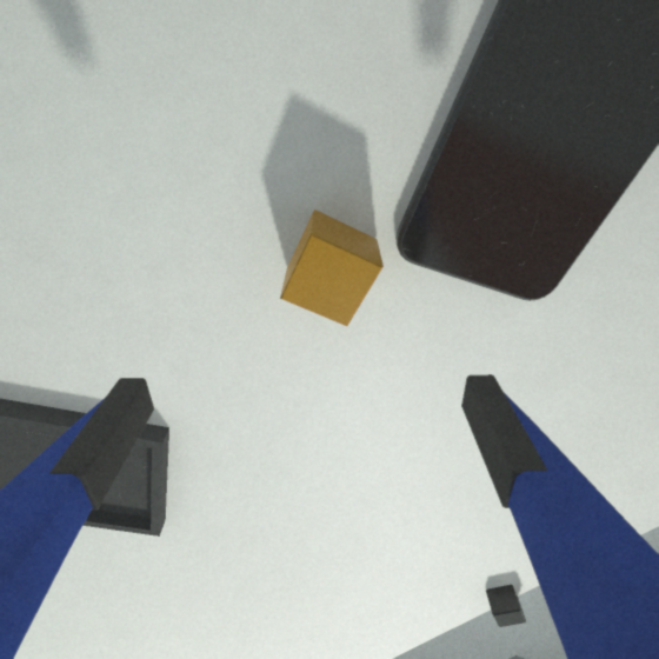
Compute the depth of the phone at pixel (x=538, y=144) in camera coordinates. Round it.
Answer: Roughly 15 cm from the viewpoint.
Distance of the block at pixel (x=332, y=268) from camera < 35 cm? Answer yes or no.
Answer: yes
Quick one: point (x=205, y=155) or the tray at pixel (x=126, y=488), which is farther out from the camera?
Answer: It's the tray at pixel (x=126, y=488).
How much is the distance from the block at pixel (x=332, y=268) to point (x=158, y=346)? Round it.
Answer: Roughly 11 cm.
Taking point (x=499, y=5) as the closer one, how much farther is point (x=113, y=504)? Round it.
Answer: Something like 15 cm.
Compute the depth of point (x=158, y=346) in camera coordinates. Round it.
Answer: Somewhere near 22 cm.
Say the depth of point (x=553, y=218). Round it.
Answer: I'd say 17 cm.
